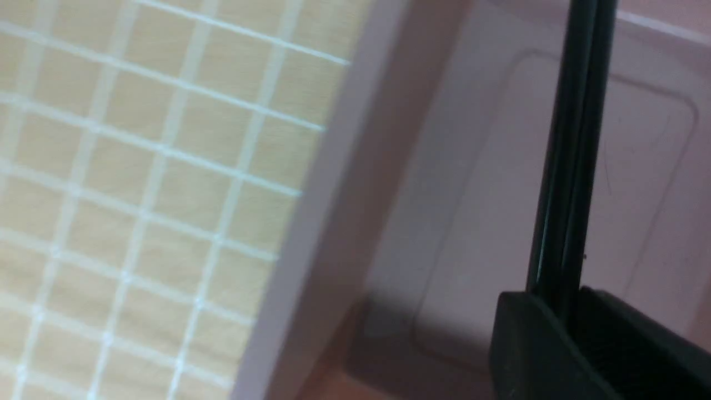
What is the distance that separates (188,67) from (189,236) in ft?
0.334

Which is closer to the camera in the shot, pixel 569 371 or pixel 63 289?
pixel 569 371

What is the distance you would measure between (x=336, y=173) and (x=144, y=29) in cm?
19.2

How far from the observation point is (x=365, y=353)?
288 mm

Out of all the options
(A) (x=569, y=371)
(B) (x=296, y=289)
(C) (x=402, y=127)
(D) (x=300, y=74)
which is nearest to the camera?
(A) (x=569, y=371)

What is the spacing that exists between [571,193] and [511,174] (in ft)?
0.535

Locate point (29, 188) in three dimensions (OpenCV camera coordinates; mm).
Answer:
(-204, -11, 313)

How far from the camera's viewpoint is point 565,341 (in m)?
0.095

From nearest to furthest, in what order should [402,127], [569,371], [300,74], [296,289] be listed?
[569,371] < [296,289] < [402,127] < [300,74]

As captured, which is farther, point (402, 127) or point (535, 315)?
point (402, 127)

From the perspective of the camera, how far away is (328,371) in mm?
282

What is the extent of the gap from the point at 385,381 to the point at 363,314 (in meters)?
0.040

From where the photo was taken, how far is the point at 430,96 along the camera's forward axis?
0.920 feet

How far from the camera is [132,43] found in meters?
0.304

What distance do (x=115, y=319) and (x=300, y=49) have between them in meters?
0.198

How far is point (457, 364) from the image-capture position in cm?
28.2

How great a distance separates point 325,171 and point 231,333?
0.519 ft

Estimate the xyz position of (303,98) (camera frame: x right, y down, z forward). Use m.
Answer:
(-0.032, -0.064, 0.294)

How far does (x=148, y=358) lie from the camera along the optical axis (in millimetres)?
306

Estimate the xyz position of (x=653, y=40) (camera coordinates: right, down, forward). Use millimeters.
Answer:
(156, -88, 266)

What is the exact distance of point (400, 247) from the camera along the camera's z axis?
0.286 meters

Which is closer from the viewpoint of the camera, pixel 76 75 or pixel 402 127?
pixel 402 127

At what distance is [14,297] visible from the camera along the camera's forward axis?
1.038ft
